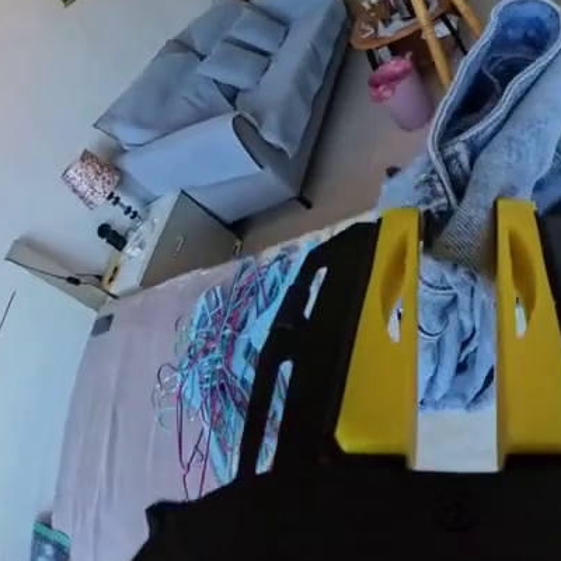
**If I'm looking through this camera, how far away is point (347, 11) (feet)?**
11 ft

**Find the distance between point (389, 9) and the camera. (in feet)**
7 ft

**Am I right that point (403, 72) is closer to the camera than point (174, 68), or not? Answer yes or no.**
yes

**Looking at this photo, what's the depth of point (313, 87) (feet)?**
9 ft

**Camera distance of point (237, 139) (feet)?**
7 ft

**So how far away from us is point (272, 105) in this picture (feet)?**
8 ft

